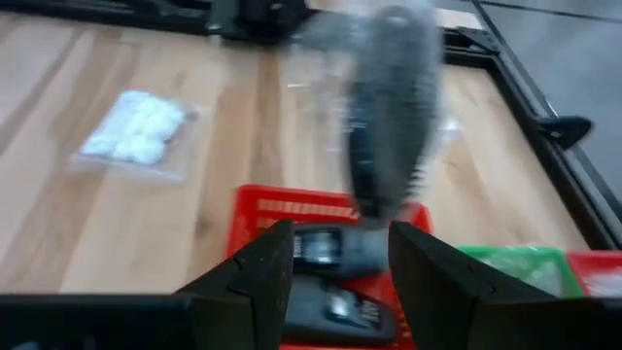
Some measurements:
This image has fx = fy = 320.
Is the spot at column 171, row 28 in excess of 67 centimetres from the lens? no
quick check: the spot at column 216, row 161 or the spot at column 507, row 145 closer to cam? the spot at column 216, row 161
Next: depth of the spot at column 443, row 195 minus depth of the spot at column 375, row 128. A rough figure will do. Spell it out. twenty-one centimetres
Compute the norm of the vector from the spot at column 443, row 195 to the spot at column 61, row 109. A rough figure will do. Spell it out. forty-one centimetres
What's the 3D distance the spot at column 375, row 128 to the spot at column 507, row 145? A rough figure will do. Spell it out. thirty-six centimetres
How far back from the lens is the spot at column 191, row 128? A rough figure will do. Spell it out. thirty-four centimetres
